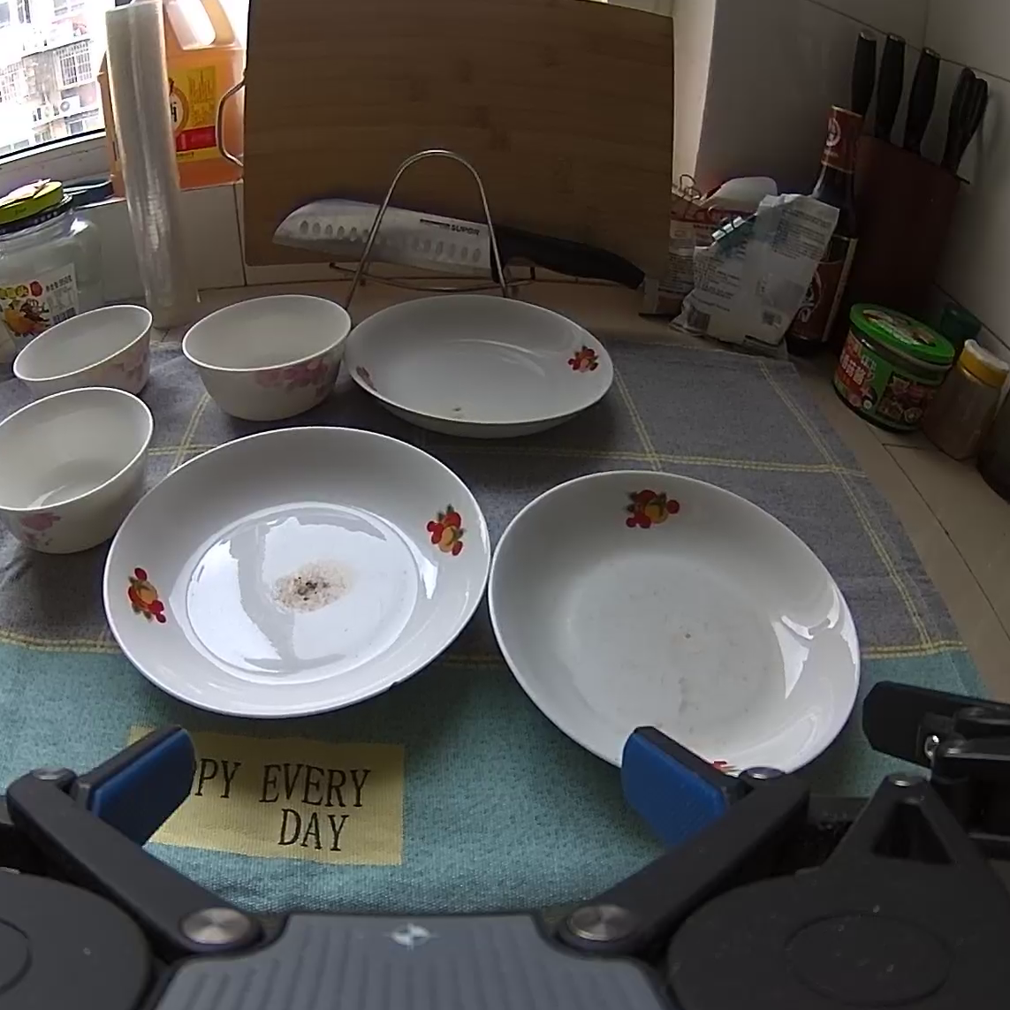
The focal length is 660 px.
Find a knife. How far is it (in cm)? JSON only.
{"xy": [336, 227], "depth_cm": 47.0}
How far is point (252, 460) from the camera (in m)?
0.354
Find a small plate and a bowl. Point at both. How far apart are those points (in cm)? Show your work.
Small plate: at (296, 570), depth ≈ 32.4 cm
Bowl: at (61, 470), depth ≈ 36.0 cm
Difference across the image ≈ 16.9 cm
Depth difference = 36.0 − 32.4 = 3.6 cm
Distance = √(difference across the image² + depth difference²) = √(16.9² + 3.6²) = 17.3 cm
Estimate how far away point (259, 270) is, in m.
0.582
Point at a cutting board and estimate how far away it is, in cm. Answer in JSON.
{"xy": [551, 92], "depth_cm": 41.8}
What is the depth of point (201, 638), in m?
0.295
